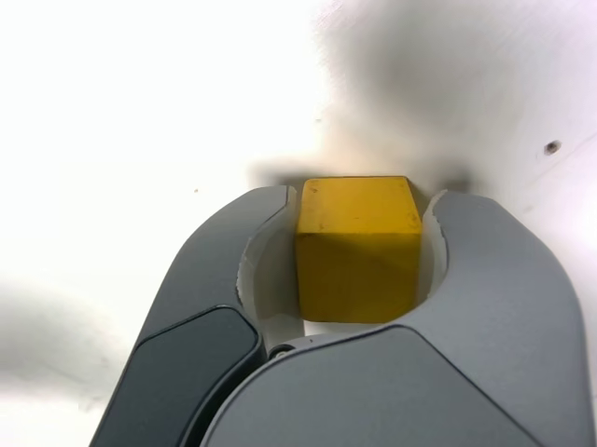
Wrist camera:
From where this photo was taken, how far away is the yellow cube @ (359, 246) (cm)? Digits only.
11.3
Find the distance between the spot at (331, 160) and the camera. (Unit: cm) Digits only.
14.7
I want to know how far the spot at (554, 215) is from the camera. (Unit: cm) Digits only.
14.4
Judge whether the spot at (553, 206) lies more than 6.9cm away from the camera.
yes
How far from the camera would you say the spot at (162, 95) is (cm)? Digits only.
14.4
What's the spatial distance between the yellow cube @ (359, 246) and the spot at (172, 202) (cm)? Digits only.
10.0
